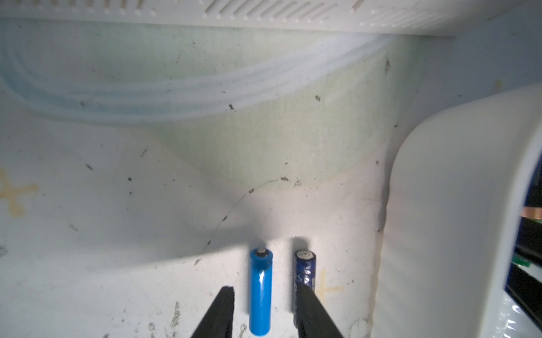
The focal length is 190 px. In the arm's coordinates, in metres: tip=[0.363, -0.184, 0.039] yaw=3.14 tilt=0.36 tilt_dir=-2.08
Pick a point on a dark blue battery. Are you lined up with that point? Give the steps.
Dark blue battery: at (303, 257)
Going straight down, the gripper lands at: (261, 268)
Error right in the image ≈ 0.026 m
Error up in the image ≈ 0.002 m
Image right, in the arm's axes = (cos(yaw), sin(yaw)) = (cos(3.14), sin(3.14)) = (-1.000, 0.002)
Image up, in the arm's axes = (-sin(yaw), cos(yaw)) = (-0.002, -1.000)
Move = error right × image right + error up × image up = 0.026 × (-1.000, 0.002) + 0.002 × (-0.002, -1.000) = (-0.026, -0.002) m
Goal = tip + move = (0.363, -0.184) + (-0.026, -0.002) = (0.337, -0.186) m
Length of the move = √((-0.026)² + (-0.002)²) = 0.026 m
Lined up (within 0.02 m)? 0.026 ≥ 0.02, so no
